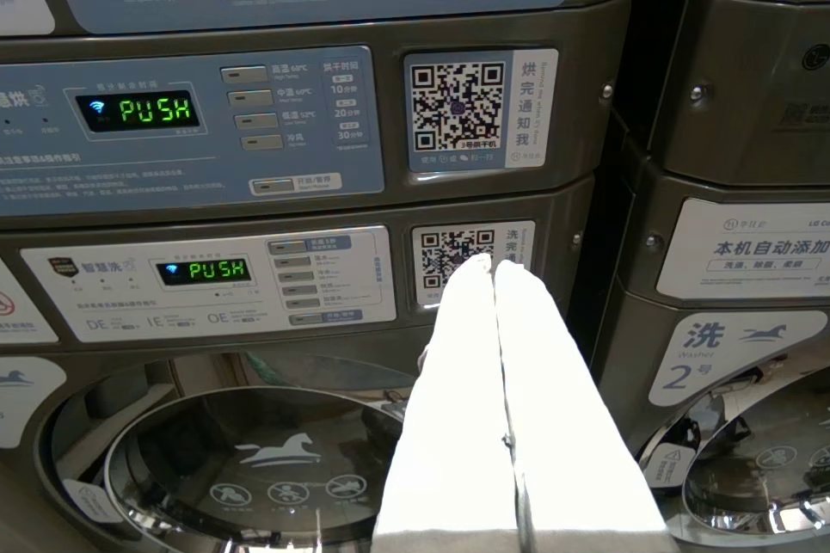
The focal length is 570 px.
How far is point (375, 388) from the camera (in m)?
0.60
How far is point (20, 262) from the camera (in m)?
0.45
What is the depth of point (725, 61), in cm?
39.3
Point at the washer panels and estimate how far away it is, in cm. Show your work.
Location: (209, 280)
Edges: (50, 297), (392, 274)
Size in the image = √((392 - 50)² + (297 - 274)²) = 343 px
Real size ≈ 28.8 cm
Distance from the camera = focal length × real size / size in the image = 570 × 28.8 / 343 = 47.9 cm
